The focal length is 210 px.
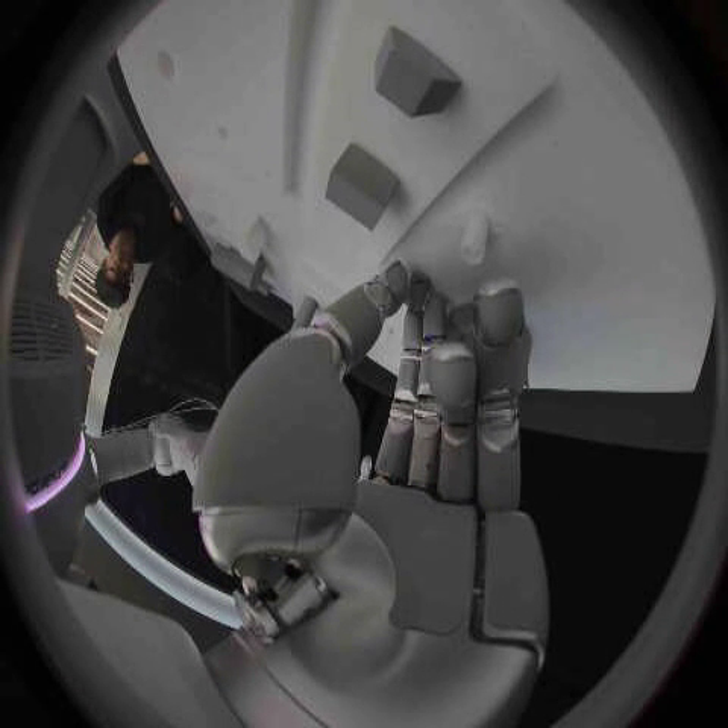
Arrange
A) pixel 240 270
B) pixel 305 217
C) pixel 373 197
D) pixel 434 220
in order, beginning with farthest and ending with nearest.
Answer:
pixel 240 270, pixel 305 217, pixel 434 220, pixel 373 197

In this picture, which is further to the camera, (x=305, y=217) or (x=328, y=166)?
(x=305, y=217)

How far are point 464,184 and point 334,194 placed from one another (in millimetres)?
50

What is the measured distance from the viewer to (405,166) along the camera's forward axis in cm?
6.1

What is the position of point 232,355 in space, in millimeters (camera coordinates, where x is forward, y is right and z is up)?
(1201, -906, 39)

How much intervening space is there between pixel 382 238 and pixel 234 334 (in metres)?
1.423

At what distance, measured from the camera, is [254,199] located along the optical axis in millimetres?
118

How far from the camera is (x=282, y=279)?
0.232m

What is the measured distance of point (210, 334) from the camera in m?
1.168

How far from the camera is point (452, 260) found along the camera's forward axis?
9.8 centimetres

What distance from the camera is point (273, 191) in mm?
107

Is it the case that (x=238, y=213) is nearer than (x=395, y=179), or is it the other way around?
(x=395, y=179)

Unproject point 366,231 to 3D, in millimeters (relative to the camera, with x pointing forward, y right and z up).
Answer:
(101, -1, 56)

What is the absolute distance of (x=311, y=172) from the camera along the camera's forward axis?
87 mm

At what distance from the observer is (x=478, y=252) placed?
6.8 cm

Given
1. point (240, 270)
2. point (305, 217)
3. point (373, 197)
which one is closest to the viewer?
point (373, 197)

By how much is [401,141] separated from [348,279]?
11.1cm

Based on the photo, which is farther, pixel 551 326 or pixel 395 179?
pixel 551 326

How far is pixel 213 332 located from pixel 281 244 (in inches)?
55.90

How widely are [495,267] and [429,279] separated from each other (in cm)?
4.3

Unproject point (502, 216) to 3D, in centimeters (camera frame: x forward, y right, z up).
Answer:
(6.4, 5.4, 4.7)

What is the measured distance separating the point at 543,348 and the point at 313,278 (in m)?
0.186

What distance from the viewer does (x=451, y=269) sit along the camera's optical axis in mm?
104
